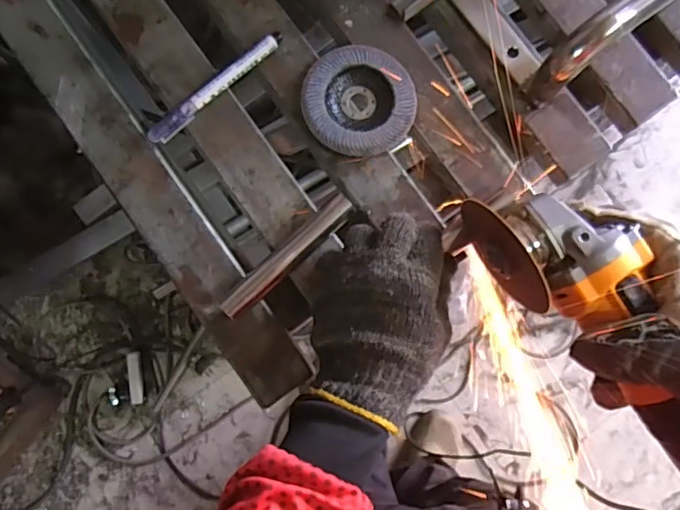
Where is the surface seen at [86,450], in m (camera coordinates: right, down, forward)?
(-0.531, 0.410, 1.164)

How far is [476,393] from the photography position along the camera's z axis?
4.060 ft

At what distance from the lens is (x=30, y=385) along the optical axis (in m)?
1.106

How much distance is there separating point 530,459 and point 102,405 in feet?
3.032

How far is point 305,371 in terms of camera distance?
42.7 centimetres

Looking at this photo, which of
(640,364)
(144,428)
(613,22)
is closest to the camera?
(640,364)

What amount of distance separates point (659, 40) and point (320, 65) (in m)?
0.291

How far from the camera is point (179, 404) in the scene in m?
1.196

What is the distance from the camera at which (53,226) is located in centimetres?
126.1

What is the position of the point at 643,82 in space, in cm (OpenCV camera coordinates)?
(25.2, -14.3, 46.2)

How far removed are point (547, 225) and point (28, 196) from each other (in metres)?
1.203

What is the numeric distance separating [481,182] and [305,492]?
0.266m

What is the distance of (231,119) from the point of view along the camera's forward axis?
44.9cm

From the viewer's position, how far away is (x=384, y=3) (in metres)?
0.462

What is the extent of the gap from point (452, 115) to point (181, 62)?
0.732ft

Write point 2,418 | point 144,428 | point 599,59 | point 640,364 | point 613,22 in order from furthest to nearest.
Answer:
1. point 144,428
2. point 2,418
3. point 599,59
4. point 613,22
5. point 640,364

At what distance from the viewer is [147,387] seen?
117.8cm

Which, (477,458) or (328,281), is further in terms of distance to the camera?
(477,458)

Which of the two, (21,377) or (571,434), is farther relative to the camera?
(571,434)

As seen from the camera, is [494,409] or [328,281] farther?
[494,409]

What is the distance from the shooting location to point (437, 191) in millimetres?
473

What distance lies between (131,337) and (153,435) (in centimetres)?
21.4

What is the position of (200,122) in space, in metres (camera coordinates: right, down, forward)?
(-0.112, -0.106, 0.446)
